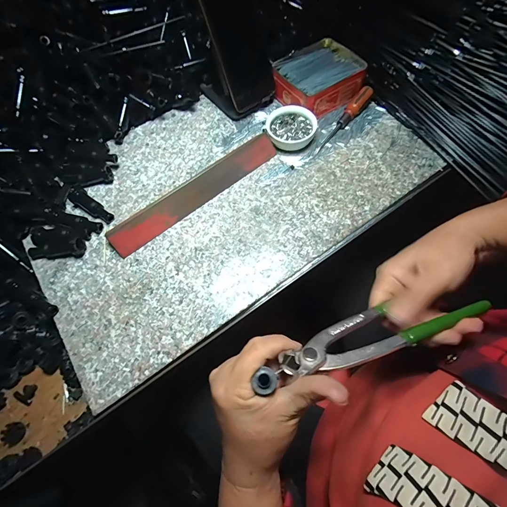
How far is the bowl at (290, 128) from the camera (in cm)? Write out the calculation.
Opposite edges: (263, 127), (317, 127)
Actual size ≈ 8.0 cm
Apparent size = 317 - 263 = 54 px
Focal length ≈ 290 px
Distance = focal length * actual size / apparent size = 290 * 8.0 / 54 = 43.0 cm
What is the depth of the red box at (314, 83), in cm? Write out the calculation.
Opposite edges: (277, 100), (361, 58)
Actual size ≈ 15.2 cm
Apparent size = sqrt((361 - 277)^2 + (100 - 58)^2) = 94 px
Distance = focal length * actual size / apparent size = 290 * 15.2 / 94 = 46.9 cm
